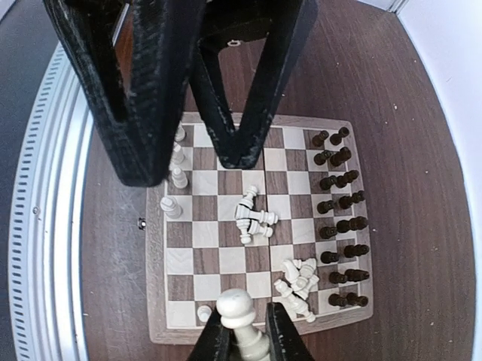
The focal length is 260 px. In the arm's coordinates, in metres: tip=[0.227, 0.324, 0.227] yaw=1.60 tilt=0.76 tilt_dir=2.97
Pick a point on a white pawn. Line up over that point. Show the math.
White pawn: pixel (235, 307)
Spot straight below the gripper: (218, 281)
Gap right in the image ≈ -0.008 m, after correcting for the viewing angle (in raw pixels, the point is right of the landing spot)
Gap up in the image ≈ 0.007 m, after correcting for the viewing angle (in raw pixels, the point is below the landing spot)
Image right, in the arm's axes = (cos(yaw), sin(yaw)) = (cos(1.60), sin(1.60)) = (-0.029, 1.000)
Image up, in the arm's axes = (-sin(yaw), cos(yaw)) = (-1.000, -0.029)
Move = gap right × image right + gap up × image up = -0.008 × (-0.029, 1.000) + 0.007 × (-1.000, -0.029) = (-0.007, -0.008) m
Target = tip + move = (0.227, 0.324) + (-0.007, -0.008) = (0.220, 0.316) m
Distance to move = √((-0.007)² + (-0.008)²) = 0.011 m
Lined up before the move (within 0.02 m)? 0.011 < 0.02, so yes
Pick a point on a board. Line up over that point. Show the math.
Board: pixel (198, 259)
Spot straight below the gripper: (218, 281)
Gap right in the image ≈ -0.022 m
Gap up in the image ≈ 0.025 m
Image right, in the arm's axes = (cos(yaw), sin(yaw)) = (cos(1.60), sin(1.60)) = (-0.029, 1.000)
Image up, in the arm's axes = (-sin(yaw), cos(yaw)) = (-1.000, -0.029)
Move = gap right × image right + gap up × image up = -0.022 × (-0.029, 1.000) + 0.025 × (-1.000, -0.029) = (-0.024, -0.023) m
Target = tip + move = (0.227, 0.324) + (-0.024, -0.023) = (0.203, 0.301) m
Distance to move = √((-0.024)² + (-0.023)²) = 0.033 m
Lined up before the move (within 0.02 m)? 0.033 ≥ 0.02, so no
